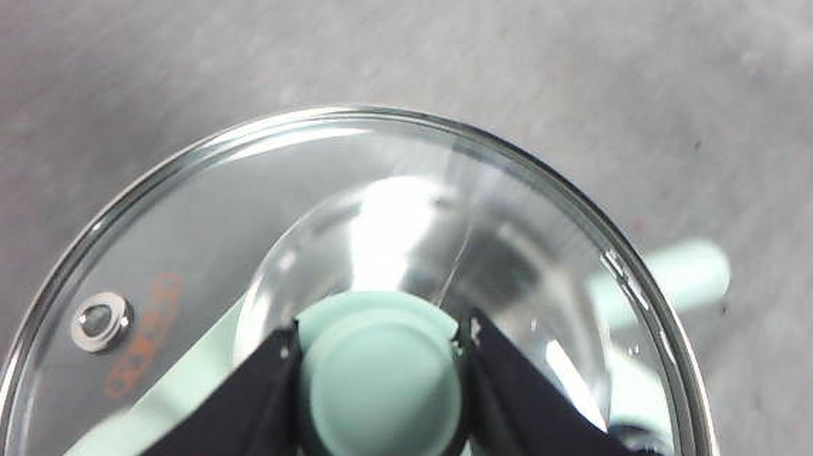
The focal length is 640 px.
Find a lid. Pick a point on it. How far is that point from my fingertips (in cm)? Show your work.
Where the fingertips would meet: at (386, 336), depth ~ 12.3 cm
Lid: at (287, 212), depth ~ 16.0 cm
Ahead = object depth - fingertip depth = 16.0 - 12.3 = 3.7 cm
Right of the fingertips ~ -2.4 cm
Down from the fingertips ~ -2.2 cm
Total distance = sqrt(ahead**2 + right**2 + down**2) = sqrt(3.7**2 + (-2.4)**2 + (-2.2)**2) = 4.9 cm
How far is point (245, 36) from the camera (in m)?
0.482
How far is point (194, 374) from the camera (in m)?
0.140
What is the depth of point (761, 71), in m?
0.518
